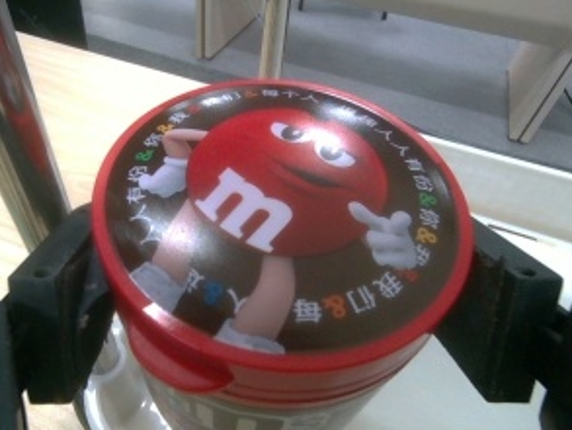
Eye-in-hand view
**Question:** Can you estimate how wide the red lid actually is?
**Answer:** 6.4 centimeters

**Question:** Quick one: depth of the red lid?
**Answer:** 7.2 centimeters

